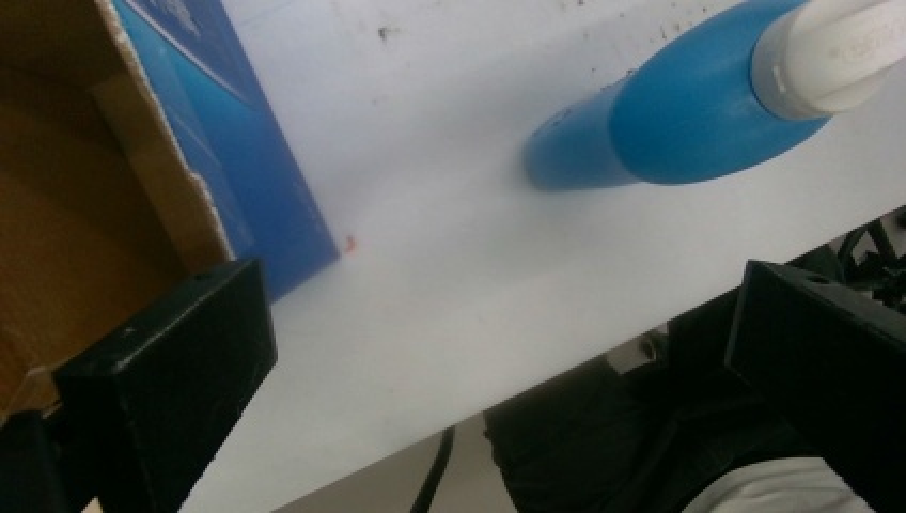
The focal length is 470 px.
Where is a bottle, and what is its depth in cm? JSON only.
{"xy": [785, 60], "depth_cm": 12.9}
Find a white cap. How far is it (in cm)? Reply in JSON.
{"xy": [828, 50], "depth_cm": 12.3}
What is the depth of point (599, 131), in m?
0.188
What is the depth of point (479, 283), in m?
0.316
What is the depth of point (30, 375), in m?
0.163
